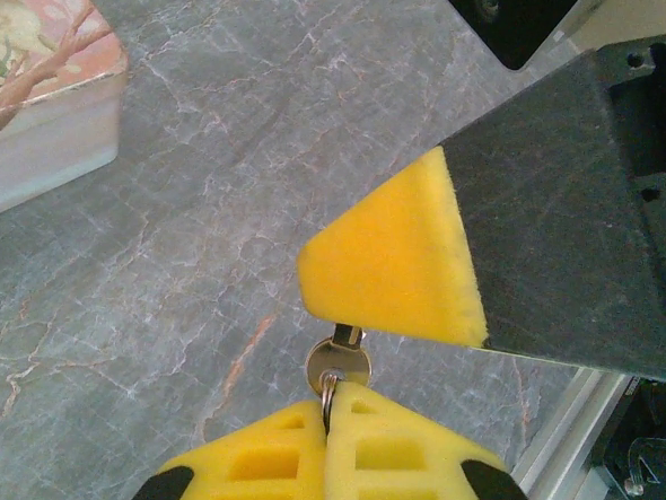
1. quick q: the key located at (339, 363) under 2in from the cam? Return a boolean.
False
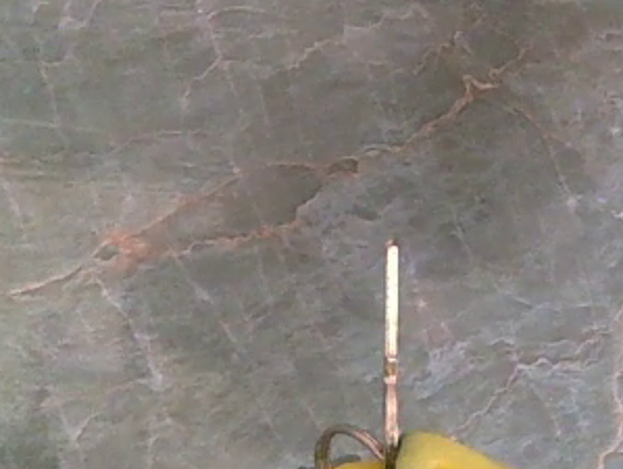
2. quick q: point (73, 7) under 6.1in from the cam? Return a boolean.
False
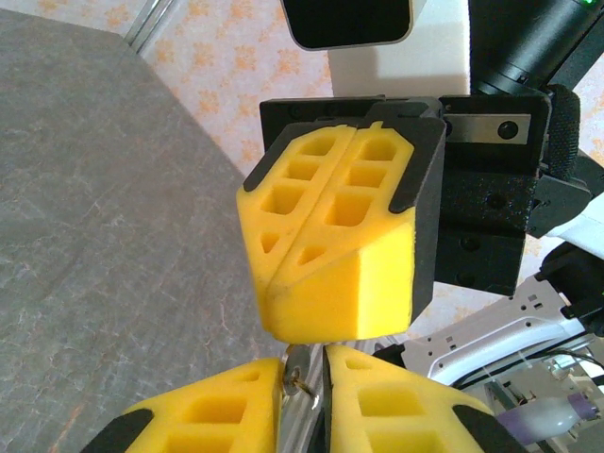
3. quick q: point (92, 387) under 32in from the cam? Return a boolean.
True
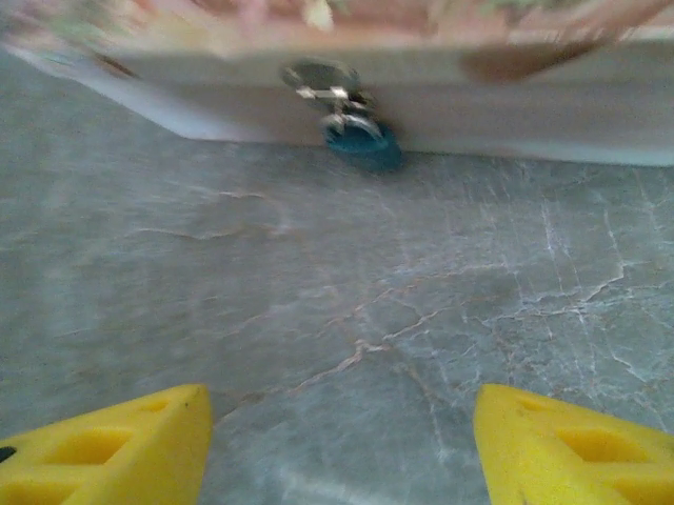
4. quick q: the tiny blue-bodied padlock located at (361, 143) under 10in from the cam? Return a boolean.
True
